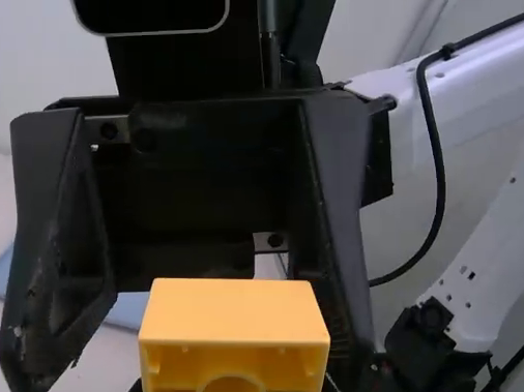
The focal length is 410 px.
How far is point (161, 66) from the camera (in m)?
0.134
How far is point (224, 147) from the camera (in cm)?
12.9
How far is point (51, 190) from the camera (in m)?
0.096
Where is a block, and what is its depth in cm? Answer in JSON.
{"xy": [234, 349], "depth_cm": 6.8}
